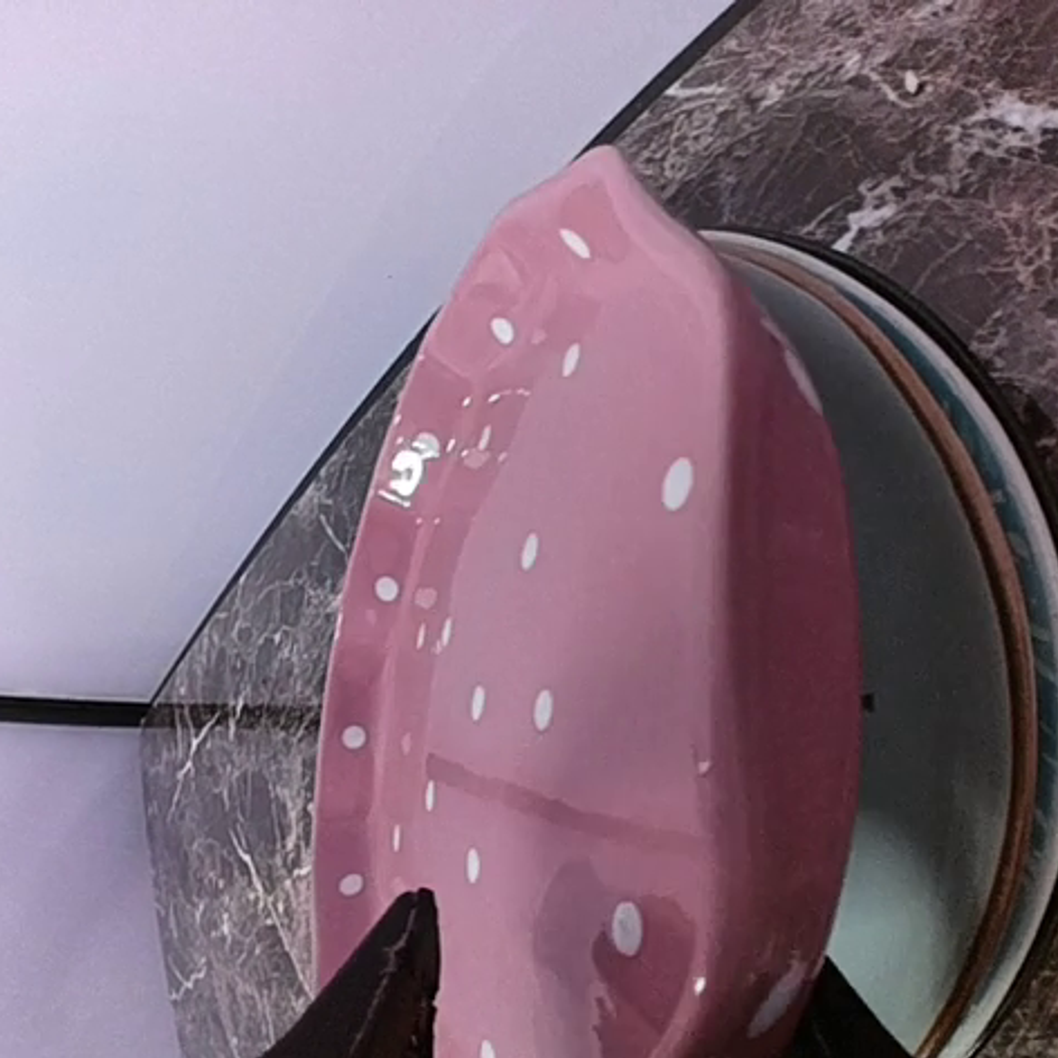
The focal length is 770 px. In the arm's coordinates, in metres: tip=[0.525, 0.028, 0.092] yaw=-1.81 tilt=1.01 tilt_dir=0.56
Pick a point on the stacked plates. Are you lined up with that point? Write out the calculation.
Stacked plates: at (933, 628)
Where the gripper would land if lowered straight down: (871, 835)
Gap right in the image ≈ 0.032 m
Gap up in the image ≈ 0.040 m
Image right, in the arm's axes = (cos(yaw), sin(yaw)) = (cos(-1.81), sin(-1.81)) = (-0.237, -0.972)
Image up, in the arm's axes = (-sin(yaw), cos(yaw)) = (0.972, -0.237)
Move = gap right * image right + gap up * image up = 0.032 * (-0.237, -0.972) + 0.040 * (0.972, -0.237) = (0.031, -0.041) m
Target = tip + move = (0.525, 0.028) + (0.031, -0.041) = (0.556, -0.013) m
Distance to move = sqrt(0.031^2 + (-0.041)^2) = 0.051 m
Lined up (within 0.02 m)? 0.051 >= 0.02, so no
